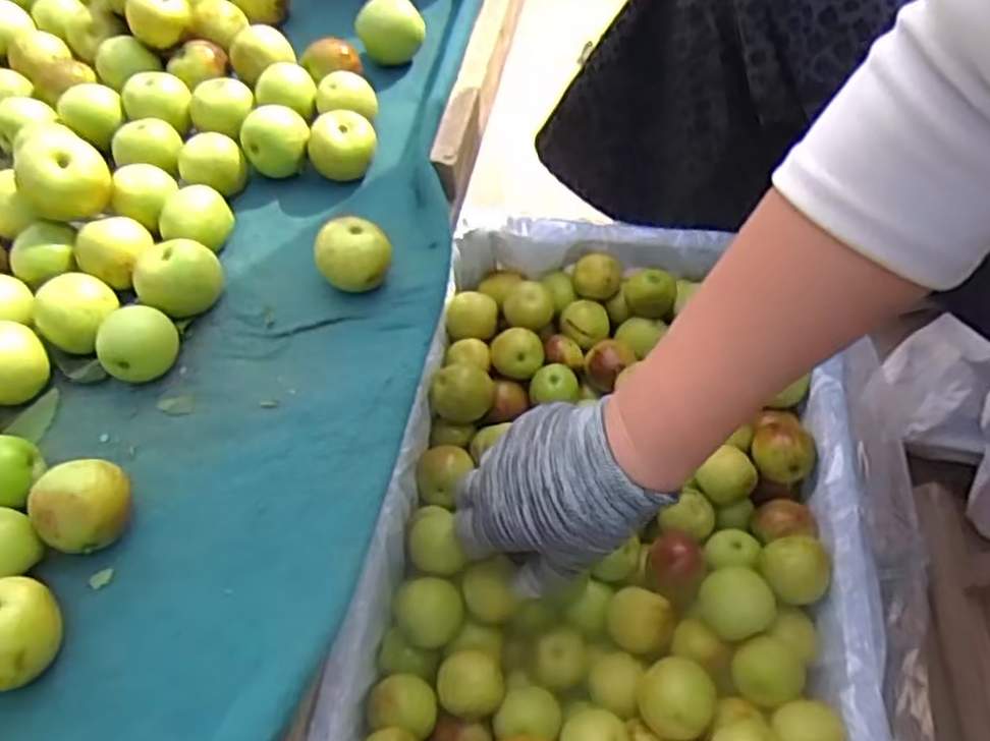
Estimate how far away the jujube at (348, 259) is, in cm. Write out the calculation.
Endpoints: (313, 254), (392, 254)
Actual size: about 3.9 cm
Apparent size = 392 - 313 = 79 px
Focal length: about 780 px
Distance = focal length * actual size / apparent size = 780 * 3.9 / 79 = 38.5 cm
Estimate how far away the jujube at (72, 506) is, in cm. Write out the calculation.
Endpoints: (26, 506), (131, 506)
Actual size: about 4.2 cm
Apparent size = 131 - 26 = 105 px
Distance = focal length * actual size / apparent size = 780 * 4.2 / 105 = 31.2 cm
